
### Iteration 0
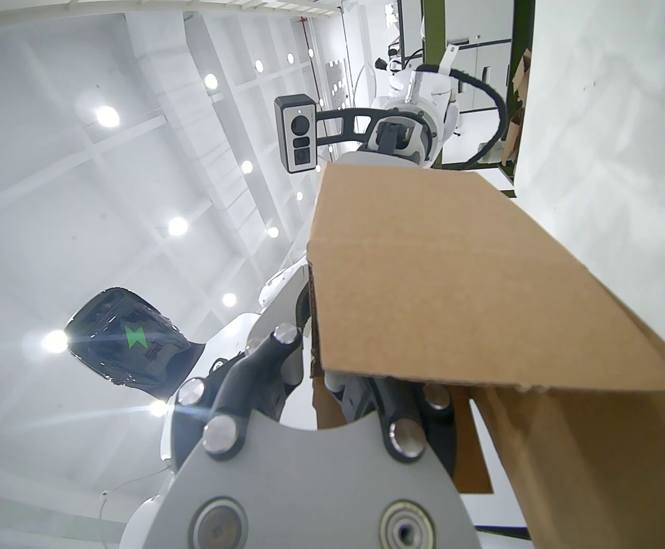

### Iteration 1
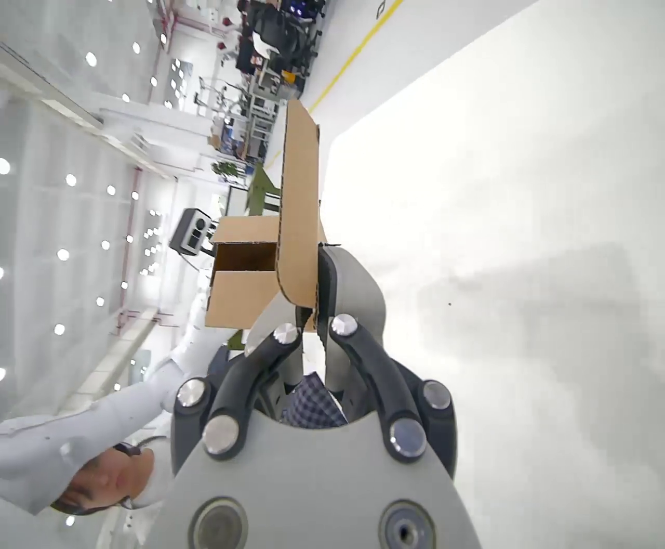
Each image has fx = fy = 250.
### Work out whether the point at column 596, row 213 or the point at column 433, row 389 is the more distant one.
the point at column 596, row 213

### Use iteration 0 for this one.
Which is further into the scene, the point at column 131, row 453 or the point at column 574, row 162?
the point at column 131, row 453

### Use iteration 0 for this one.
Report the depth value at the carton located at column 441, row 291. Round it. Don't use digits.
nine centimetres

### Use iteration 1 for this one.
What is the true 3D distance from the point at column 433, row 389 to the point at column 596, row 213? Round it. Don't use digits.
twenty-one centimetres

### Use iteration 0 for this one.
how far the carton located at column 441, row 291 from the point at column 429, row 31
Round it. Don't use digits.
sixty-nine centimetres

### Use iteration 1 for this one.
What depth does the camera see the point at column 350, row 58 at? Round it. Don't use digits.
two hundred twenty-three centimetres

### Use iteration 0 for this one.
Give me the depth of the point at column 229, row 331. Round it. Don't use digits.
forty-eight centimetres

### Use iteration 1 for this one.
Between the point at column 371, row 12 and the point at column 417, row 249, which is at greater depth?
the point at column 371, row 12

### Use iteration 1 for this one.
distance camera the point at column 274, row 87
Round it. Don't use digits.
three hundred forty-nine centimetres

